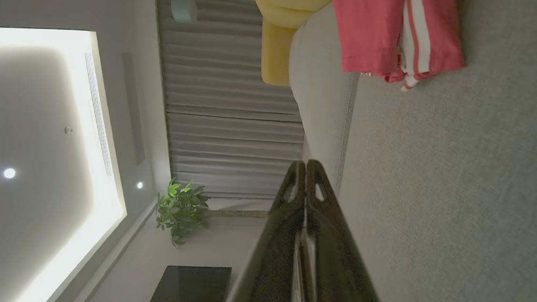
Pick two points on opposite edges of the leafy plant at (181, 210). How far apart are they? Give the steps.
Physical size ≈ 72.9 cm
Edge pixels: (180, 245), (182, 188)
Size in the image = √((182 - 180)² + (245 - 188)²) = 57 px
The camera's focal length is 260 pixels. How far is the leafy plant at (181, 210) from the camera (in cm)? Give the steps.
Distance from the camera = focal length · physical size / size in the image = 260 · 72.9 / 57 = 332.5 cm
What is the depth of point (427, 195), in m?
0.182
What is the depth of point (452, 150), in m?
0.162
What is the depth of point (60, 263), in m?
2.257
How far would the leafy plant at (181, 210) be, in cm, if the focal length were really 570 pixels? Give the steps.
Distance from the camera = focal length · physical size / size in the image = 570 · 72.9 / 57 = 729.0 cm
